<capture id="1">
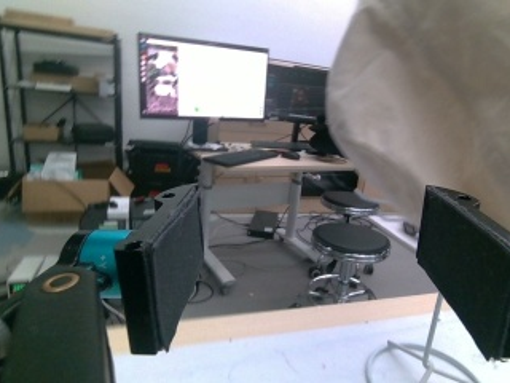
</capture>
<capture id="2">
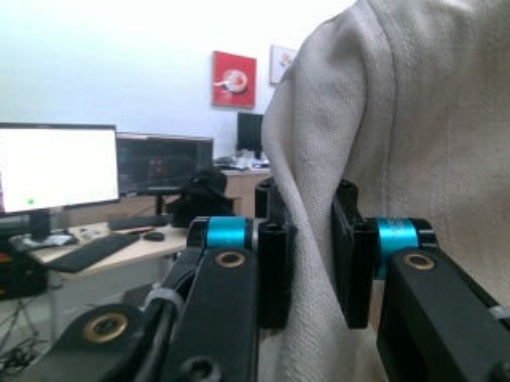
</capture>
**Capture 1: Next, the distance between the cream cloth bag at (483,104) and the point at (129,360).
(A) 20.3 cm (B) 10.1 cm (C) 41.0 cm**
(C) 41.0 cm

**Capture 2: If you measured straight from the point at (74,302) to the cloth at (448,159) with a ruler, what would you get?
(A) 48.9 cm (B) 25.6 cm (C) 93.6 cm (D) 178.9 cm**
(D) 178.9 cm

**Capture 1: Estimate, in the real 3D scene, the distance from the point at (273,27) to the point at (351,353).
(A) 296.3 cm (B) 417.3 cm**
(A) 296.3 cm

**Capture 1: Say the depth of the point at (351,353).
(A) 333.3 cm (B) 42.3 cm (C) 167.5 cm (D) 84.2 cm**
(B) 42.3 cm

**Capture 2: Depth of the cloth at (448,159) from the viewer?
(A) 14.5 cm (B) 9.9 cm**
(A) 14.5 cm

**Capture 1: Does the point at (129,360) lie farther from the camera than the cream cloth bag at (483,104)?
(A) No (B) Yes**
(B) Yes

